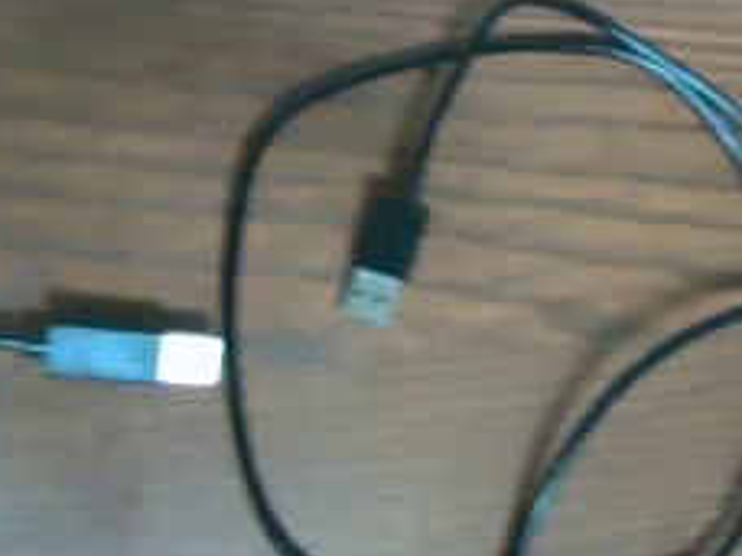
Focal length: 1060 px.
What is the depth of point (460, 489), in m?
0.283
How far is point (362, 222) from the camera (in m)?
0.282
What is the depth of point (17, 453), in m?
0.249
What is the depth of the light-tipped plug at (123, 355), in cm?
24.7
